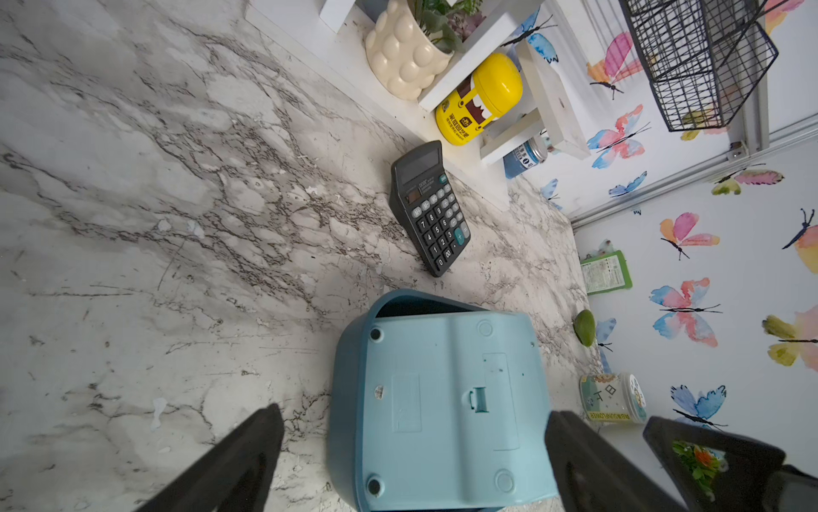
1. Nearer to the end effector: the pale-blue calculator at (443, 398) or the storage box at (343, 398)?
the pale-blue calculator
